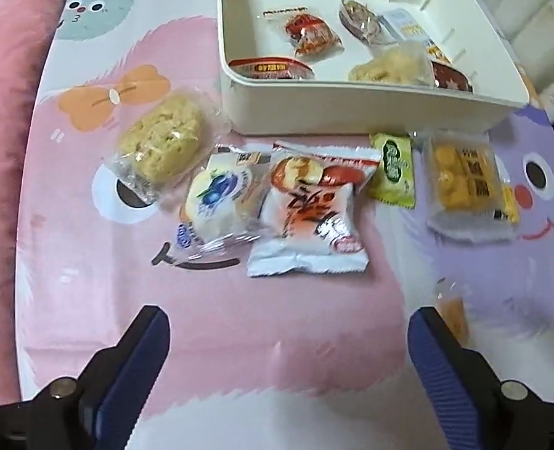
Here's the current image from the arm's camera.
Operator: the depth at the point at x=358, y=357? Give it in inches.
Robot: Roughly 11.5 in from the viewpoint.
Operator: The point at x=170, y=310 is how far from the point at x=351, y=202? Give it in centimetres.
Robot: Roughly 16.1 cm in a straight line.
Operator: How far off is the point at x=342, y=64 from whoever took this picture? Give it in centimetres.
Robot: Looks like 38.8 cm.
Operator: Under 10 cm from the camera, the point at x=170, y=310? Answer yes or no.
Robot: No
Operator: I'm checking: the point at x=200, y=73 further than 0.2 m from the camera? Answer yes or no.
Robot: Yes
